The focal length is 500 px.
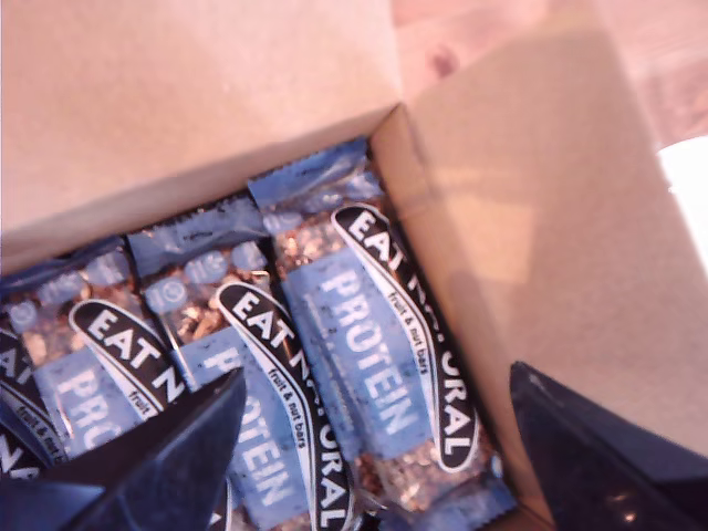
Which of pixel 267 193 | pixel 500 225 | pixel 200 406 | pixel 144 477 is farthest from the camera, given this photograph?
pixel 267 193

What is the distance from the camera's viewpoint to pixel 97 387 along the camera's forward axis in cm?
15.6

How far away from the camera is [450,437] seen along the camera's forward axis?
0.519 feet

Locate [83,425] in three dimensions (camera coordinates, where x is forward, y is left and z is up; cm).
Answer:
(15.5, 8.6, -4.7)

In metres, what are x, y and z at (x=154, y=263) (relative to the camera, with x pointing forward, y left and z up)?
(0.167, 0.069, 0.003)

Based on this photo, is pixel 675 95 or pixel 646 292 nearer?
pixel 646 292

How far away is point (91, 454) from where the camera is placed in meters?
0.09

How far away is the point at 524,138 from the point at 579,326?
47mm

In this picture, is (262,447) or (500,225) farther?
(262,447)

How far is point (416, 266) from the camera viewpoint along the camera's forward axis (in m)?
0.17

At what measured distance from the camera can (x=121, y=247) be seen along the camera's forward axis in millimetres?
163

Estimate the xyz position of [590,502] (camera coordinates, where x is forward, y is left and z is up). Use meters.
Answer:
(0.094, -0.043, -0.043)

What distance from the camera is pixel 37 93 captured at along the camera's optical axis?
0.10 m

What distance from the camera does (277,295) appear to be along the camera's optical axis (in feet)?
0.56

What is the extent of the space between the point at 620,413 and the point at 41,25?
0.15m

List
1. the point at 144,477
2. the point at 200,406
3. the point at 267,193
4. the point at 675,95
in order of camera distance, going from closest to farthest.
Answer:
the point at 144,477 < the point at 200,406 < the point at 267,193 < the point at 675,95

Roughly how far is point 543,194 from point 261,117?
0.07 m

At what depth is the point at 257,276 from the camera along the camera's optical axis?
16.8 centimetres

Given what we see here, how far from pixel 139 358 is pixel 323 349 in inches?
2.28

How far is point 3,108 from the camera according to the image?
0.319 ft

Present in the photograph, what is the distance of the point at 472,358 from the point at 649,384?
52 mm

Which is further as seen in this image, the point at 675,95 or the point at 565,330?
the point at 675,95

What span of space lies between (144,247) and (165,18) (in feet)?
0.28
